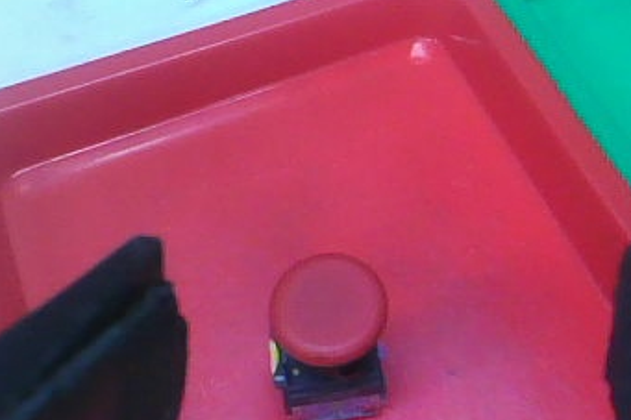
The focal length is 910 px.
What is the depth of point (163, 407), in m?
0.104
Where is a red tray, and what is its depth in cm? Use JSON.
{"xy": [376, 121], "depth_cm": 42.7}
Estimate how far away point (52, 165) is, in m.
0.402
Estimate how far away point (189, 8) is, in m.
0.468
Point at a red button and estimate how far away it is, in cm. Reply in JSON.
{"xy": [326, 300], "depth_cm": 28.9}
